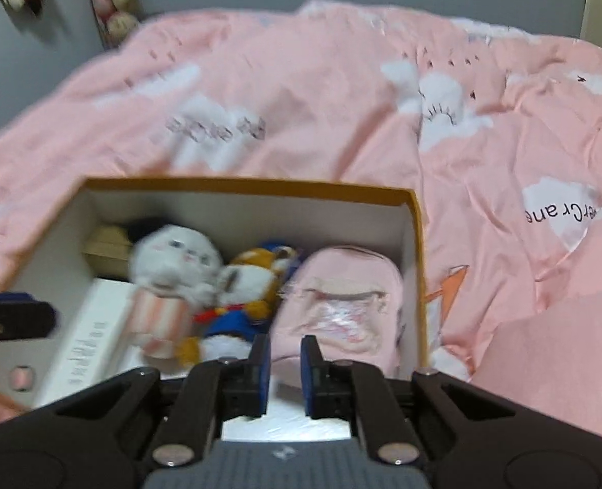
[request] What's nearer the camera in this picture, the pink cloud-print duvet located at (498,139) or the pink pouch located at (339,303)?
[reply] The pink pouch.
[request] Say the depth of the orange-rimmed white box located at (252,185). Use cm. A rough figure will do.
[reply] Around 30 cm.
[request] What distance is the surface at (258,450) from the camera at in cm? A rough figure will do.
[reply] Around 6 cm.
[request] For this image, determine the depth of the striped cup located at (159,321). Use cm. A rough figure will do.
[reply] Around 28 cm.
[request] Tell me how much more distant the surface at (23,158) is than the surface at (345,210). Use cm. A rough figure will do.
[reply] Around 17 cm.
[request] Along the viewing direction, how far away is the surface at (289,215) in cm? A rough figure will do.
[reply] Around 31 cm.
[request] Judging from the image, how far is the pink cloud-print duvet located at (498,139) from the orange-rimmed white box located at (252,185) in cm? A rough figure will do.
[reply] Around 37 cm.
